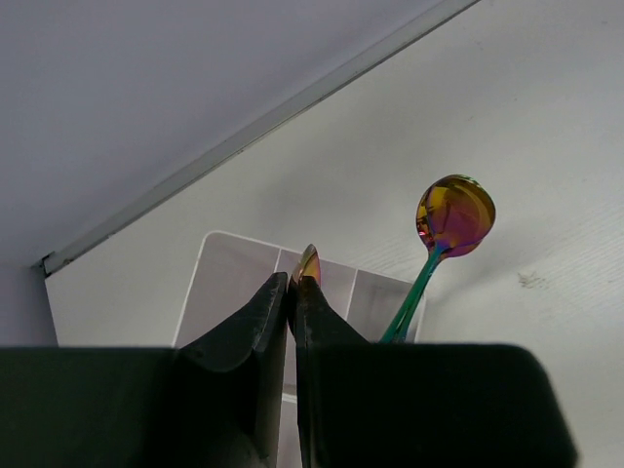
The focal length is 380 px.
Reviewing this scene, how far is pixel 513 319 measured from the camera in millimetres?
305

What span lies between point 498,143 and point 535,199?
0.059m

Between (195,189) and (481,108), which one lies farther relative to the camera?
(195,189)

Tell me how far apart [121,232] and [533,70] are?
1.540 feet

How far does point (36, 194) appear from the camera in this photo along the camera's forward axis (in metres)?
0.394

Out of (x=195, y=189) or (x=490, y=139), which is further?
(x=195, y=189)

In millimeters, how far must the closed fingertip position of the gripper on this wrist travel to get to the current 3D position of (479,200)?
112

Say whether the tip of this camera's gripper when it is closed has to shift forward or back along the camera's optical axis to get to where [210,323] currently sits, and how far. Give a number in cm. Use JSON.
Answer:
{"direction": "forward", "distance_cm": 12.2}

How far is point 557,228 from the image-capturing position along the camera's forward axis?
0.309 meters

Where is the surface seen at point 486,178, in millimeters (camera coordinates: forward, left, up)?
(335, -157, 54)

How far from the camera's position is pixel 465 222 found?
211mm

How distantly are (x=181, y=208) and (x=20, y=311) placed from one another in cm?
25.3

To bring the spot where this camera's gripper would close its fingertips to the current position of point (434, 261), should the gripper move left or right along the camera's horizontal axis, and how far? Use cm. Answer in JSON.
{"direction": "right", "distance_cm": 8.6}

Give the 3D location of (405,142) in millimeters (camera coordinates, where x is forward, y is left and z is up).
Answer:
(367, -93, 94)

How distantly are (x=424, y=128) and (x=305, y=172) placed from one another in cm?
12.4

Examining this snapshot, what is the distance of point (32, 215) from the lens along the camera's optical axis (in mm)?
419

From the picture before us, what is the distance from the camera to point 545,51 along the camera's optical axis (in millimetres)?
342

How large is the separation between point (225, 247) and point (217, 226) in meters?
0.155

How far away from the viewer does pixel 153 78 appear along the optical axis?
1.099ft

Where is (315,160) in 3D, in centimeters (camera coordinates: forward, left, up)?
(39.4, -0.7, 8.2)

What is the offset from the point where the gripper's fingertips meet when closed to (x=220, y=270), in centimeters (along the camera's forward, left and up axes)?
(12.4, 5.7, -0.5)

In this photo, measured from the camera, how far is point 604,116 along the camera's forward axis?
0.315 m

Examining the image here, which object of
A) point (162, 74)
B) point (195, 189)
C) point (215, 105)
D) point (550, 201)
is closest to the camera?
point (550, 201)

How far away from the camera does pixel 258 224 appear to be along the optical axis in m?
0.400

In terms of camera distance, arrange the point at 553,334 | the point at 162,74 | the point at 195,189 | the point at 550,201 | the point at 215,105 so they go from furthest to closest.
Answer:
the point at 195,189 > the point at 215,105 > the point at 162,74 > the point at 550,201 > the point at 553,334

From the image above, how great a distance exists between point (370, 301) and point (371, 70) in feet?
0.782

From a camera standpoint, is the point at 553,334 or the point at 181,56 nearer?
the point at 553,334
